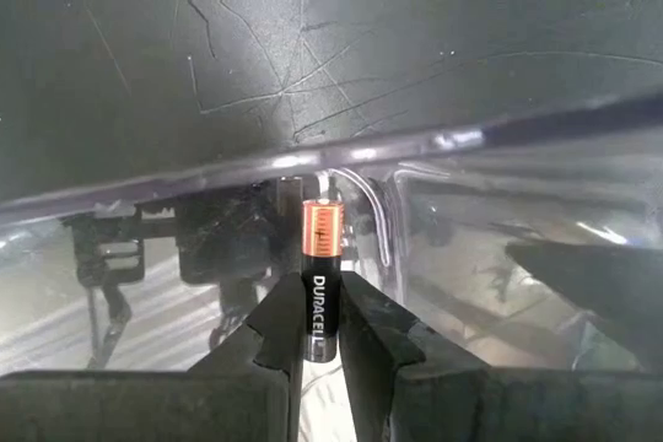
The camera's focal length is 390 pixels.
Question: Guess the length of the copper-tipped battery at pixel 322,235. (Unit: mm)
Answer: 40 mm

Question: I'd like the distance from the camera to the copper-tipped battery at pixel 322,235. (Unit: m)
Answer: 0.094 m

